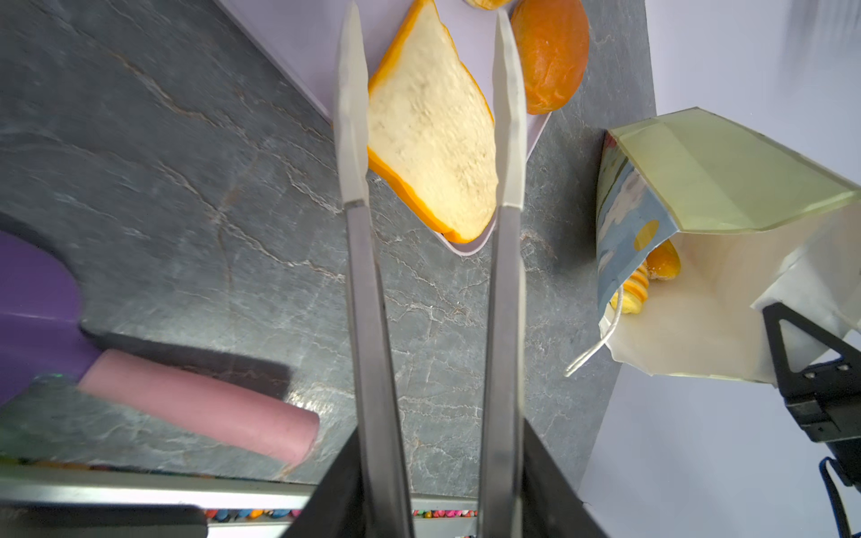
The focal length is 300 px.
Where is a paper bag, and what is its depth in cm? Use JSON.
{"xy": [697, 182], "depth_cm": 28.1}
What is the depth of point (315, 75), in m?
0.171
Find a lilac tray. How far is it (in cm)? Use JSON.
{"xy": [291, 28], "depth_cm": 15.9}
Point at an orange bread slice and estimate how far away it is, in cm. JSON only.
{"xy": [432, 146], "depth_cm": 20.4}
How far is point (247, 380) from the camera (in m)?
0.176
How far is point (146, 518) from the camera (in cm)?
15.0
